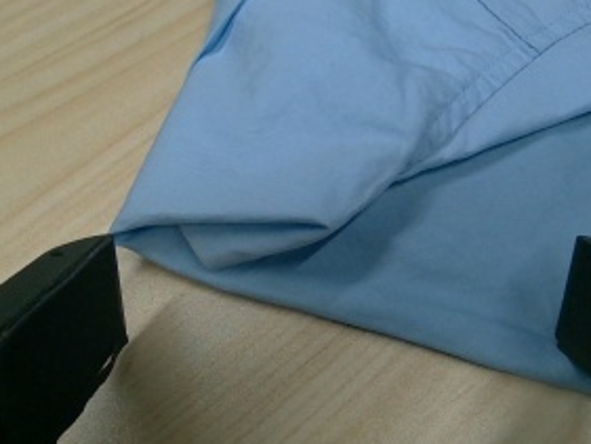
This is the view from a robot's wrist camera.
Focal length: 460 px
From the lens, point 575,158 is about 111 millimeters away.
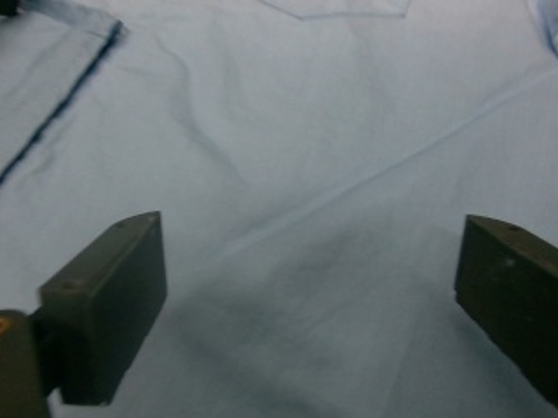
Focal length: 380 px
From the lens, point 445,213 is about 117 millimeters away.
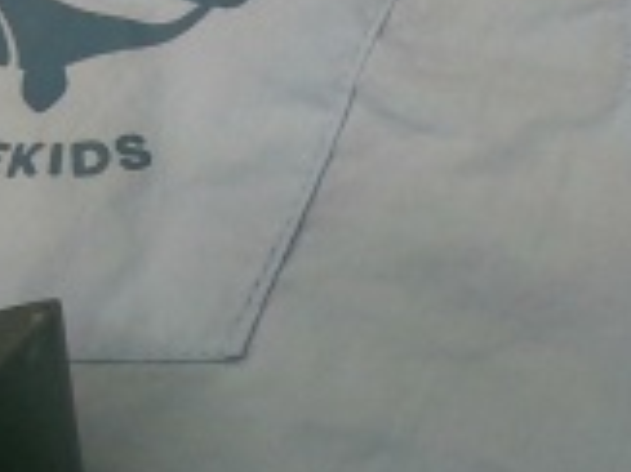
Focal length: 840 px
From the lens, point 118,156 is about 118 millimeters away.
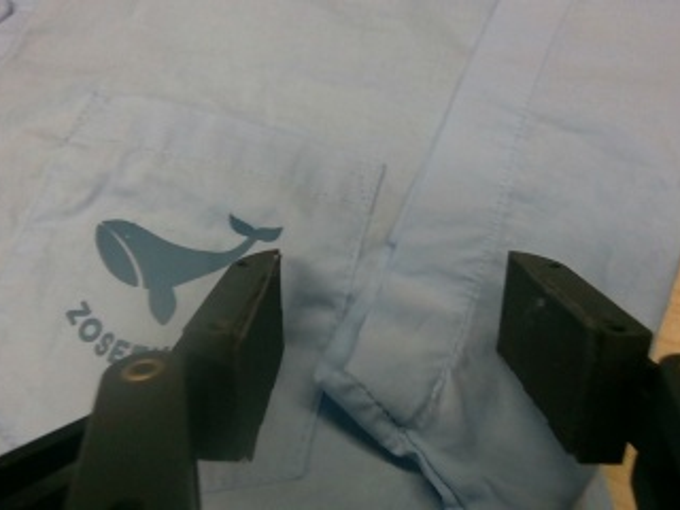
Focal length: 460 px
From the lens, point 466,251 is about 113 millimeters away.
